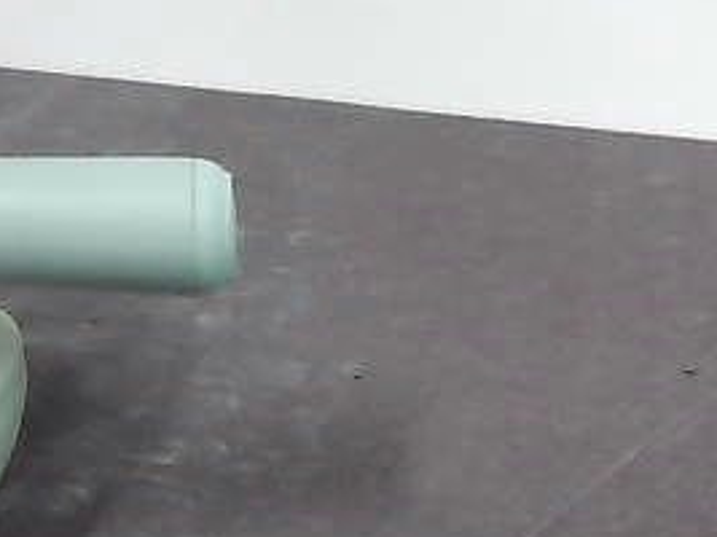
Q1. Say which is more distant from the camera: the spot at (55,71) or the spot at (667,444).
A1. The spot at (55,71).

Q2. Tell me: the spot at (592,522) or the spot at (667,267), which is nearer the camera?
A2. That would be the spot at (592,522).

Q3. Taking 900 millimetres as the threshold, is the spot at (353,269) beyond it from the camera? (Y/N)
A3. N

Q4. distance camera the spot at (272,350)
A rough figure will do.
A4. It's roughly 461 millimetres from the lens.

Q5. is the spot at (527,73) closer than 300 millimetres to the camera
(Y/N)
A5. N

